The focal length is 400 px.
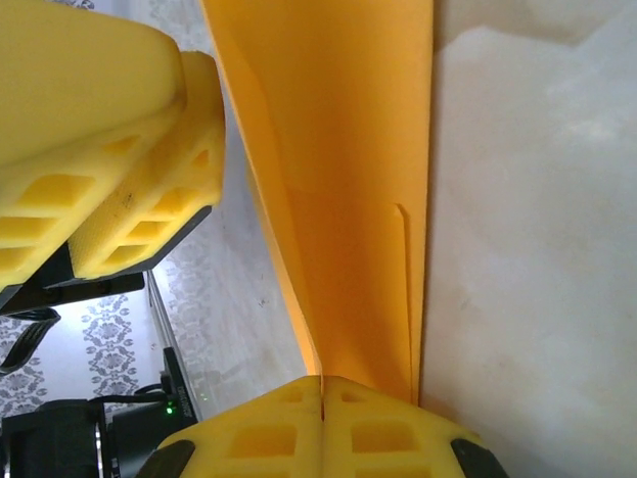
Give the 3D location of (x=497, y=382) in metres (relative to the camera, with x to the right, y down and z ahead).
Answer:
(0.029, 0.023, 0.064)

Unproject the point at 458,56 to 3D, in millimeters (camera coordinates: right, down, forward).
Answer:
(22, -29, 64)

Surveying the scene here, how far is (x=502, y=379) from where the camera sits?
0.206 ft

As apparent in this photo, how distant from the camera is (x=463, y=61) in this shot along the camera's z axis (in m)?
0.063

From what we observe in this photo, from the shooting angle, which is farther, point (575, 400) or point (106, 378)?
point (106, 378)

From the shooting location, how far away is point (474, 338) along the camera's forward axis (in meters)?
0.067

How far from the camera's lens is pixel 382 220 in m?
0.082

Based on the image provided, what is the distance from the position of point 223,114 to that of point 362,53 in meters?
0.030

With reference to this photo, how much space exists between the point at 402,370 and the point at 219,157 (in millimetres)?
62

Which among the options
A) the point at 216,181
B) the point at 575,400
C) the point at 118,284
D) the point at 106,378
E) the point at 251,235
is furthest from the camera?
the point at 106,378

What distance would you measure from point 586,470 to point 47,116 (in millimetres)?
92

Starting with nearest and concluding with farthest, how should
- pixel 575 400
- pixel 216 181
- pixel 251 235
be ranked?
pixel 575 400
pixel 216 181
pixel 251 235

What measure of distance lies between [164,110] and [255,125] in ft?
0.143

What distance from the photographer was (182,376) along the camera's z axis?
41.7 cm

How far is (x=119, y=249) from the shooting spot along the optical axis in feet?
0.346

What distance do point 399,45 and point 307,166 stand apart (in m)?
0.036

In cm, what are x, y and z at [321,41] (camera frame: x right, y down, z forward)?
(0.1, -4.2, 8.5)

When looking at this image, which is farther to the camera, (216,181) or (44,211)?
(216,181)

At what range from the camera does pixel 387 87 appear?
7.5cm

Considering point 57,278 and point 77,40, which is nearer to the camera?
point 77,40

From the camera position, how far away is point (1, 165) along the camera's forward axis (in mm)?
58

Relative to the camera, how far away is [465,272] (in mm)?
67

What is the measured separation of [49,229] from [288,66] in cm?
6.2
